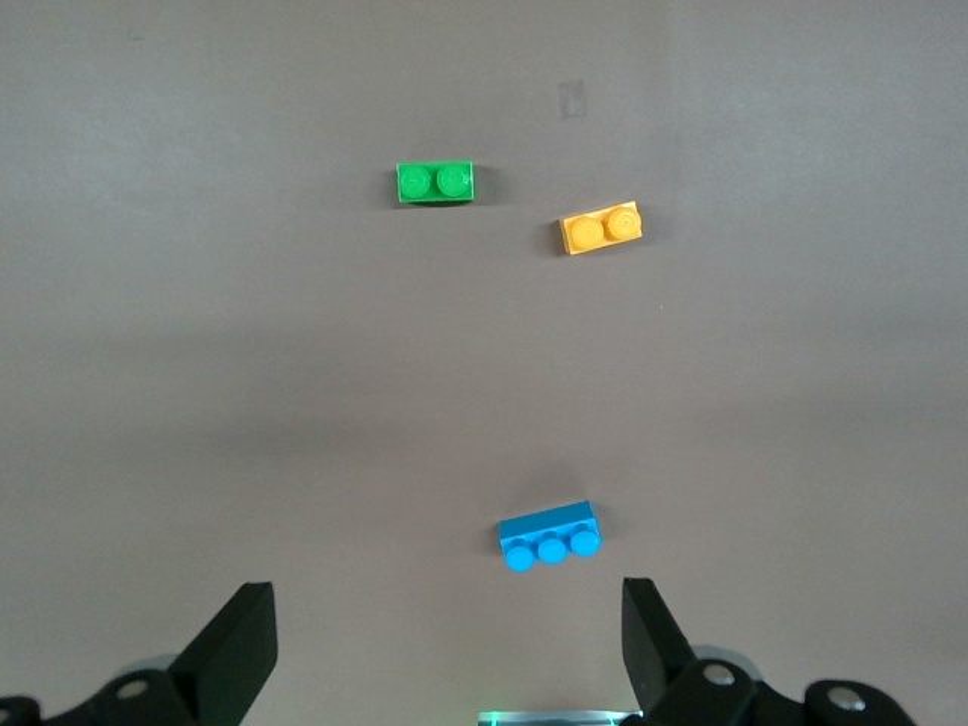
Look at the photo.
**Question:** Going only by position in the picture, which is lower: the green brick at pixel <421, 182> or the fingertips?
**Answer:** the fingertips

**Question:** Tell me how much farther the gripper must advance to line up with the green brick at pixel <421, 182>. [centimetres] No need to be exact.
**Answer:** 32

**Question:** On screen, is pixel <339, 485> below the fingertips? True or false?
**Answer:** false

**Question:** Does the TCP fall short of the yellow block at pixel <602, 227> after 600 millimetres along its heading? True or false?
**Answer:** false

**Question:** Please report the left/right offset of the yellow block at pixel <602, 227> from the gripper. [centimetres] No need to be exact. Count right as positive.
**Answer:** +10

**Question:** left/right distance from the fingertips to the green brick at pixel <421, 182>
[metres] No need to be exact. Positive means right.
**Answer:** -0.04

